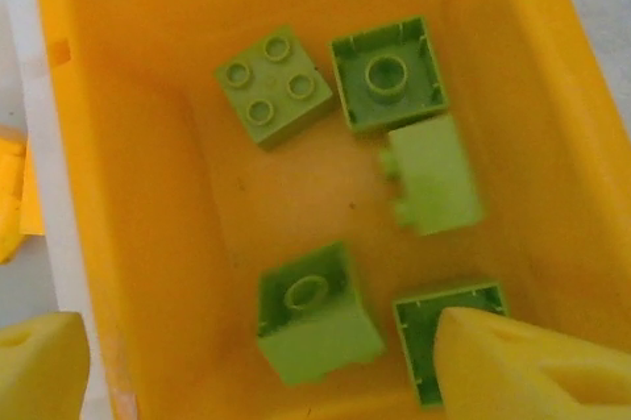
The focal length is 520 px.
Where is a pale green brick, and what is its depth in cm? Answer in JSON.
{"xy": [432, 174], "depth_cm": 14.9}
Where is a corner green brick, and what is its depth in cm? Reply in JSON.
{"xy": [416, 332], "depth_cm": 15.4}
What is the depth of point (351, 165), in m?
0.185
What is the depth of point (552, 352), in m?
0.072
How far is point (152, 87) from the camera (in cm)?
17.1
